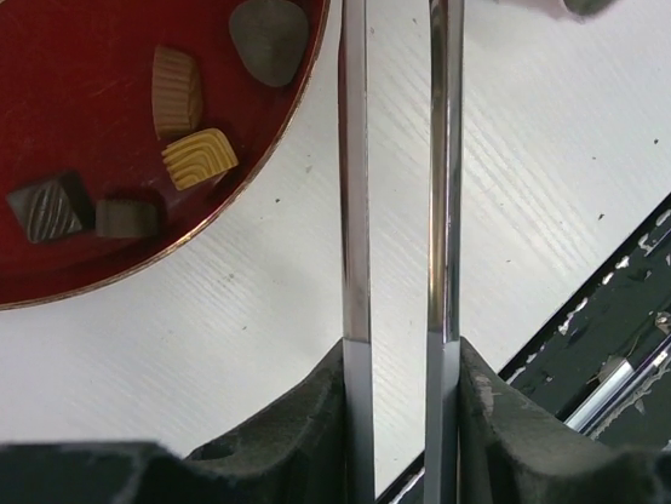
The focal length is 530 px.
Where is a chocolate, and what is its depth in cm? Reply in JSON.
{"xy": [50, 205], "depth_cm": 21.4}
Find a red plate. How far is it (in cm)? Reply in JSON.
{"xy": [22, 61], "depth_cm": 21.4}
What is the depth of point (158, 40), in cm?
22.2
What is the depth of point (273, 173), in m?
0.247
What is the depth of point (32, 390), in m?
0.248
